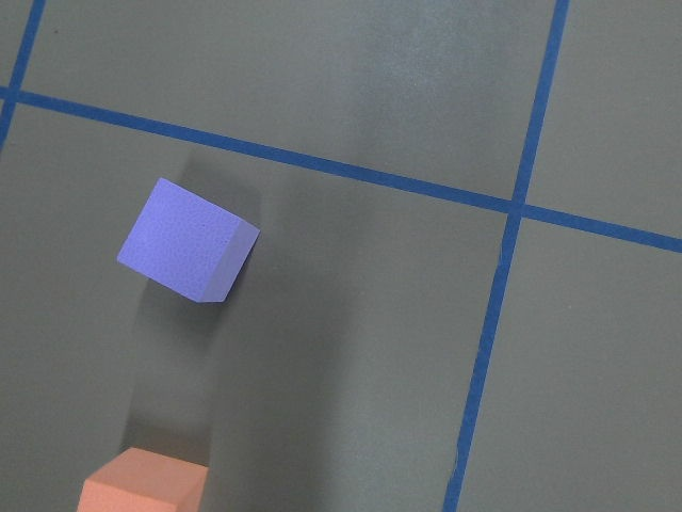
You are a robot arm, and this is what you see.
> Looking at the picture, what's the actual width of the purple block at (185, 242) in centimeters? Round it.
8 centimetres.
